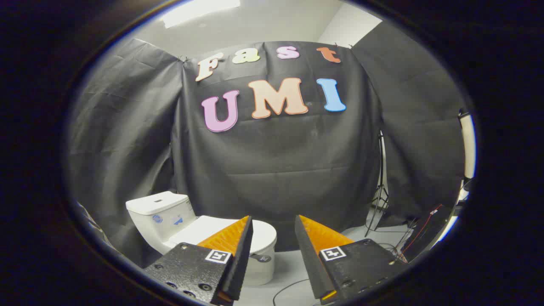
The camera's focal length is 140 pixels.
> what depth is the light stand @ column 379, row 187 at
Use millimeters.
877 mm.
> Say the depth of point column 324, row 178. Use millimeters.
749 mm.
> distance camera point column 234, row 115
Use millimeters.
757 mm.
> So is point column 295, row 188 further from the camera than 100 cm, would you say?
No.
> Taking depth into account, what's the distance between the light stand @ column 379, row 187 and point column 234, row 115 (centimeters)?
127.0 cm.
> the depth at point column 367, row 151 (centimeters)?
77.7 cm.
